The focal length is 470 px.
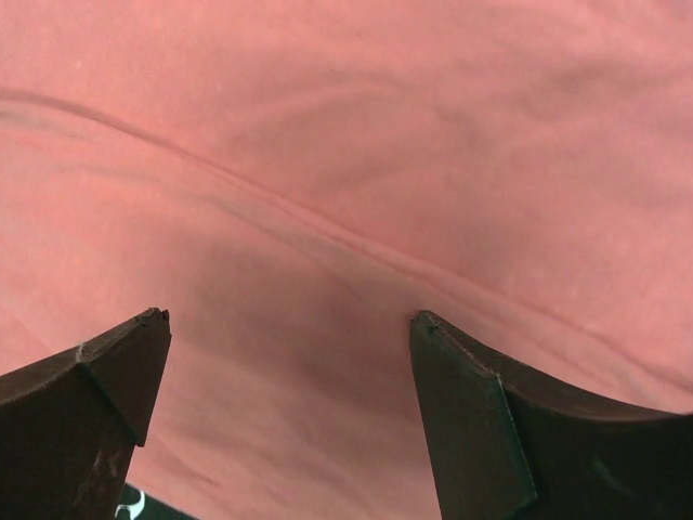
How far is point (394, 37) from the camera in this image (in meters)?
0.14

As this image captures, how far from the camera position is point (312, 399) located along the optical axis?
17.6 centimetres

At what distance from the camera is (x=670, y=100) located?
5.09 inches

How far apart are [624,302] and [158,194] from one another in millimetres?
156

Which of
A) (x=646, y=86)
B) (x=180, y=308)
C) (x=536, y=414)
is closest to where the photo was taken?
(x=536, y=414)

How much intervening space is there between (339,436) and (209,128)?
0.399ft

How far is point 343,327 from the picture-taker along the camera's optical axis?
0.544ft

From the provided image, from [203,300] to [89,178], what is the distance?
0.06 metres

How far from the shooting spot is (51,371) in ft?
0.29

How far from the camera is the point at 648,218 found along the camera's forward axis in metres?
0.14

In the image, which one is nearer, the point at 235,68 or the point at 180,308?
the point at 235,68

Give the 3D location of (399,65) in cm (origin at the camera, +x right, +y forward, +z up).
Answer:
(1.5, 13.9, 5.7)

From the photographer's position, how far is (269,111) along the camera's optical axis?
150 millimetres

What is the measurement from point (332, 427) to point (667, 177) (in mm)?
134

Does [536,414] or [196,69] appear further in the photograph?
[196,69]

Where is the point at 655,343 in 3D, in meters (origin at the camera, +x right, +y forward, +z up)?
(0.092, 0.146, -0.025)

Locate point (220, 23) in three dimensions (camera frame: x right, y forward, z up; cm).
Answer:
(-4.0, 14.6, 7.5)

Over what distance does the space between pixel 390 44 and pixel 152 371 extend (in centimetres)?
11.7

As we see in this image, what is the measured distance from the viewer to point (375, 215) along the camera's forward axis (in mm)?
152

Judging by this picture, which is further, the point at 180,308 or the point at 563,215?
the point at 180,308

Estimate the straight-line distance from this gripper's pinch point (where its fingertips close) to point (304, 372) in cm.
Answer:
3.4

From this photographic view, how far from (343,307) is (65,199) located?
0.12m

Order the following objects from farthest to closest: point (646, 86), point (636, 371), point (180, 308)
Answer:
point (180, 308) → point (636, 371) → point (646, 86)

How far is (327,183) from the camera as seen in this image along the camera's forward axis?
6.00 inches

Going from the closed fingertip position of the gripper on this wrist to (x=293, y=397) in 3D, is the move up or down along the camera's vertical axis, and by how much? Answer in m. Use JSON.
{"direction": "down", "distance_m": 0.033}

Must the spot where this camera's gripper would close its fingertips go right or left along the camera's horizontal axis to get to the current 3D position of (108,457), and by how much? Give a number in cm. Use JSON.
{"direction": "left", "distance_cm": 3.3}

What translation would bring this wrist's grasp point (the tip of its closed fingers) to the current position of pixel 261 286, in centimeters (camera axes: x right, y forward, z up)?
(-1.1, 1.9, 1.0)
